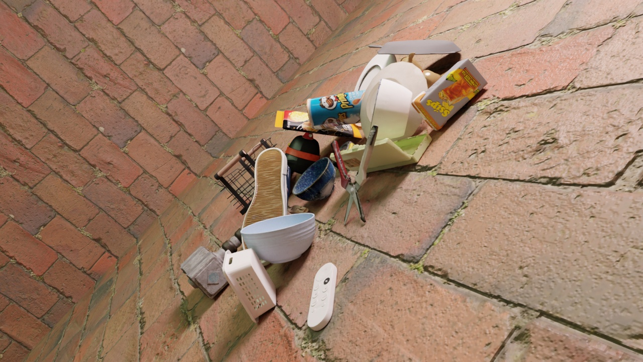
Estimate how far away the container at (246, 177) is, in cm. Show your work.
Edges: (222, 190), (273, 143)
Actual size ≈ 19.9 cm
Apparent size = √((273 - 222)² + (190 - 143)²) = 69 px
Focal length ≈ 460 px
Distance = focal length · actual size / apparent size = 460 · 19.9 / 69 = 132.7 cm
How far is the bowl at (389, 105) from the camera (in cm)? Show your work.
Edges: (395, 82), (382, 139)
Actual size ≈ 11.4 cm
Apparent size = √((395 - 382)² + (139 - 82)²) = 58 px
Distance = focal length · actual size / apparent size = 460 · 11.4 / 58 = 90.4 cm
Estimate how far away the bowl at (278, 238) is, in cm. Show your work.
Edges: (242, 240), (315, 225)
Actual size ≈ 14.6 cm
Apparent size = √((315 - 242)² + (240 - 225)²) = 75 px
Distance = focal length · actual size / apparent size = 460 · 14.6 / 75 = 89.5 cm
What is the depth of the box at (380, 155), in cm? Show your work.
Edges: (342, 157), (431, 139)
Actual size ≈ 18.2 cm
Apparent size = √((431 - 342)² + (157 - 139)²) = 91 px
Distance = focal length · actual size / apparent size = 460 · 18.2 / 91 = 92.0 cm
